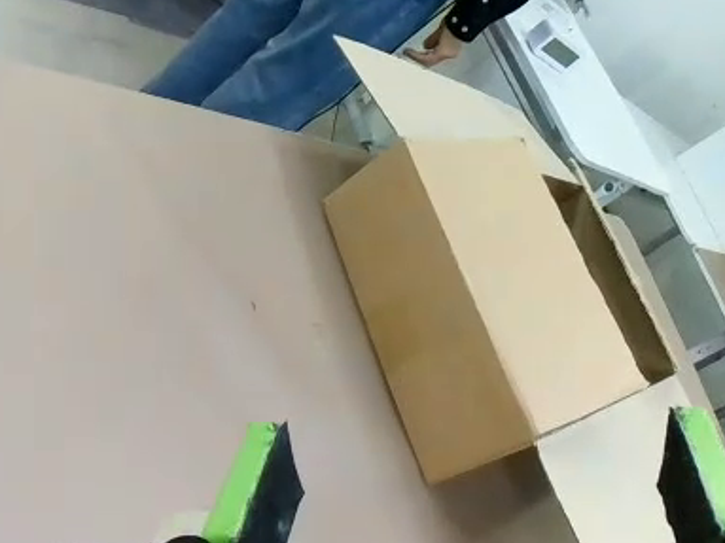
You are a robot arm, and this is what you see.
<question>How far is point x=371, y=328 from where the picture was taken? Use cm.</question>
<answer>roughly 53.6 cm</answer>
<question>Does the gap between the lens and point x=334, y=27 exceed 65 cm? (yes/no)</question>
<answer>yes</answer>
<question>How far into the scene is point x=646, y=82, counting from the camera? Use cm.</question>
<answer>roughly 250.5 cm</answer>
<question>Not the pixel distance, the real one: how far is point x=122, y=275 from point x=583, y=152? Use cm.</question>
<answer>roughly 98.5 cm</answer>
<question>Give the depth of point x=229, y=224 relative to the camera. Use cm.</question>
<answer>roughly 49.4 cm</answer>
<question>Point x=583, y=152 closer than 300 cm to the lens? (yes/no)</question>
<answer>yes</answer>
